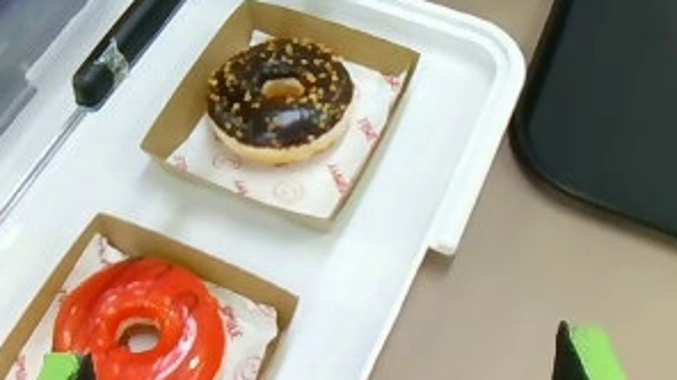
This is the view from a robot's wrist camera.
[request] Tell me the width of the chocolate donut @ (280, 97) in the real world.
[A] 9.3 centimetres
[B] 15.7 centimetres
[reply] [A]
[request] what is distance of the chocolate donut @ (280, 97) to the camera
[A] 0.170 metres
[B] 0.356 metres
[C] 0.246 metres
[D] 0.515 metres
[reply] [D]
